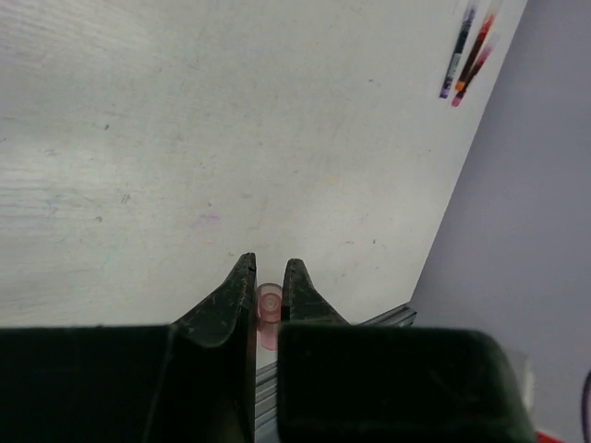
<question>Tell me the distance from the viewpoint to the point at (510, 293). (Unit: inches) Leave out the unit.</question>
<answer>27</answer>
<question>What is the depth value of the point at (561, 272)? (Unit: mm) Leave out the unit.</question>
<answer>641</answer>
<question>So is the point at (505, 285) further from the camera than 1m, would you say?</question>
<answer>Nope</answer>
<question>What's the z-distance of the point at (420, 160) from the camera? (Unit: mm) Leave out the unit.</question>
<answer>538</answer>
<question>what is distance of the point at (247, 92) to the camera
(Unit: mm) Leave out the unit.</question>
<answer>264</answer>
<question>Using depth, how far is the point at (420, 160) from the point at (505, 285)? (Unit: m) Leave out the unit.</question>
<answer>0.35</answer>
